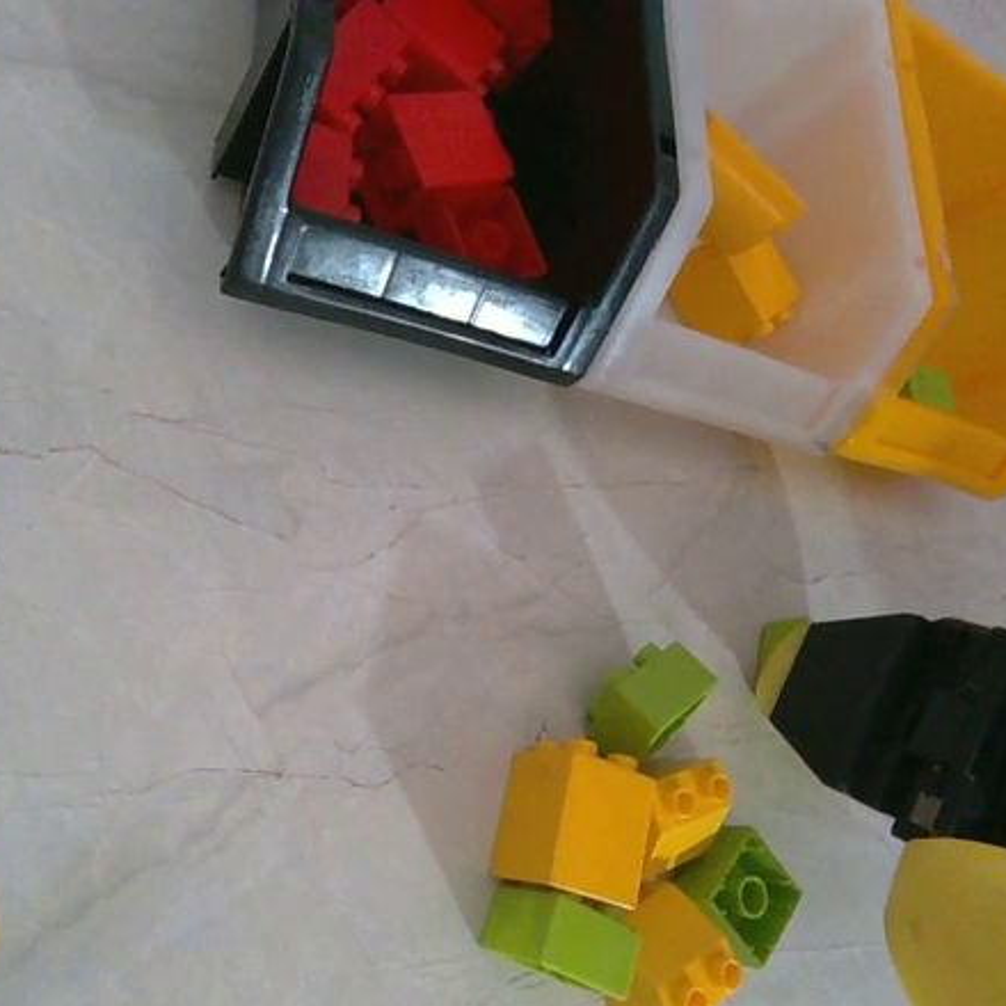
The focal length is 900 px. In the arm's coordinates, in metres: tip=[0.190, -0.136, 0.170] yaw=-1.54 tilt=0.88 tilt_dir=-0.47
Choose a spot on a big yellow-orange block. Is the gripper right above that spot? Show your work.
Big yellow-orange block: pixel (577, 805)
Where the gripper would land: (115, 851)
Gap right in the picture ≈ 0.119 m
Gap up in the picture ≈ 0.010 m
Picture right, in the arm's axes = (cos(yaw), sin(yaw)) = (cos(-1.54), sin(-1.54)) = (0.031, -1.000)
Picture up, in the arm's axes = (-sin(yaw), cos(yaw)) = (1.000, 0.031)
Move = gap right × picture right + gap up × picture up = 0.119 × (0.031, -1.000) + 0.010 × (1.000, 0.031) = (0.014, -0.119) m
Goal = tip + move = (0.190, -0.136) + (0.014, -0.119) = (0.204, -0.255) m
Distance to move = √(0.014² + (-0.119)²) = 0.120 m
Lined up (within 0.02 m)? 0.120 ≥ 0.02, so no
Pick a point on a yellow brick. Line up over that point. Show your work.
Yellow brick: pixel (696, 799)
Where the gripper would land: (115, 851)
Gap right in the picture ≈ 0.166 m
Gap up in the picture ≈ 0.012 m
Picture right, in the arm's axes = (cos(yaw), sin(yaw)) = (cos(-1.54), sin(-1.54)) = (0.031, -1.000)
Picture up, in the arm's axes = (-sin(yaw), cos(yaw)) = (1.000, 0.031)
Move = gap right × picture right + gap up × picture up = 0.166 × (0.031, -1.000) + 0.012 × (1.000, 0.031) = (0.017, -0.166) m
Goal = tip + move = (0.190, -0.136) + (0.017, -0.166) = (0.207, -0.302) m
Distance to move = √(0.017² + (-0.166)²) = 0.167 m
Lined up before moving (within 0.02 m)? 0.167 ≥ 0.02, so no
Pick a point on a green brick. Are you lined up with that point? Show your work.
Green brick: pixel (559, 936)
Where the gripper would land: (115, 851)
Gap right in the picture ≈ 0.112 m
Gap up in the picture ≈ -0.024 m
Picture right, in the arm's axes = (cos(yaw), sin(yaw)) = (cos(-1.54), sin(-1.54)) = (0.031, -1.000)
Picture up, in the arm's axes = (-sin(yaw), cos(yaw)) = (1.000, 0.031)
Move = gap right × picture right + gap up × picture up = 0.112 × (0.031, -1.000) + (-0.024) × (1.000, 0.031) = (-0.021, -0.113) m
Goal = tip + move = (0.190, -0.136) + (-0.021, -0.113) = (0.169, -0.249) m
Distance to move = √((-0.021)² + (-0.113)²) = 0.115 m
Lined up (within 0.02 m)? 0.115 ≥ 0.02, so no
